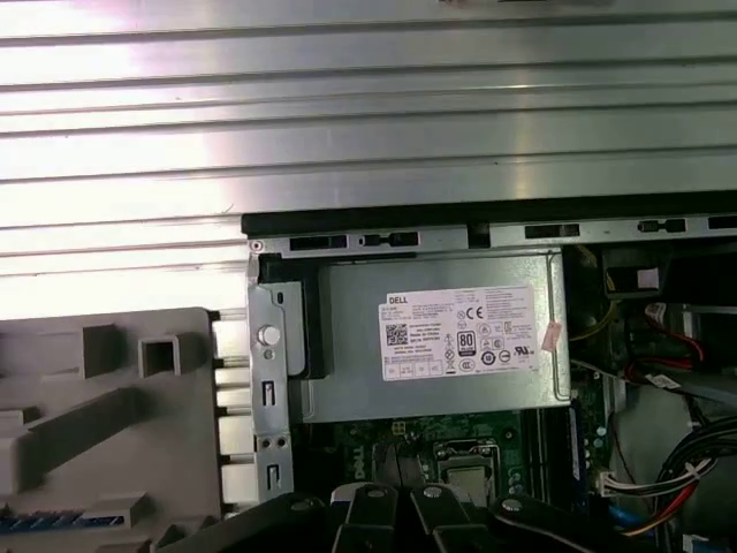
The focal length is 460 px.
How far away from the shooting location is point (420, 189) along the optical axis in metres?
0.383

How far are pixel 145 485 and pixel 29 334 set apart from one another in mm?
154

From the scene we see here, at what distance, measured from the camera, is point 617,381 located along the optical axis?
0.372 metres

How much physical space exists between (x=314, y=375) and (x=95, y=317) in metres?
0.253

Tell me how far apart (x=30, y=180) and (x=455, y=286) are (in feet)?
1.209

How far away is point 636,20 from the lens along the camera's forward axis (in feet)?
1.284

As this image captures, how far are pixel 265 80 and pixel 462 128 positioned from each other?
0.171 metres

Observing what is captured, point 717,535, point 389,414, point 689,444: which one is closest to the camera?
point 389,414

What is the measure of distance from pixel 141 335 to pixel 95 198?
121 mm

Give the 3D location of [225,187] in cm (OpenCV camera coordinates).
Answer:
(-11.8, -7.9, 37.9)

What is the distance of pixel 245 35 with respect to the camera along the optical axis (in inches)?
15.06

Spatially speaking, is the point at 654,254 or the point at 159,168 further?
the point at 159,168

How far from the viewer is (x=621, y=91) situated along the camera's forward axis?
1.279 feet

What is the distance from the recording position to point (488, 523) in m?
0.103

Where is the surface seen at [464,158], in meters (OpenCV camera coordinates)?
(0.083, -0.105, 0.386)

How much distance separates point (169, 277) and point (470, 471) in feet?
0.948

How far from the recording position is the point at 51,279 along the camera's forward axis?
0.374m

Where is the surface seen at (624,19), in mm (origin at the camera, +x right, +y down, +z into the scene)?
(224, -229, 391)

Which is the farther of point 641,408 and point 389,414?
point 641,408

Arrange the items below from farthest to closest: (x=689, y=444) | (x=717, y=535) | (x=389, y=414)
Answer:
1. (x=717, y=535)
2. (x=689, y=444)
3. (x=389, y=414)

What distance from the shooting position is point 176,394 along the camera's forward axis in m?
0.368

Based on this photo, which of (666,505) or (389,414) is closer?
(389,414)

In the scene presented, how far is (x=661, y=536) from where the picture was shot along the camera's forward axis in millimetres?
323
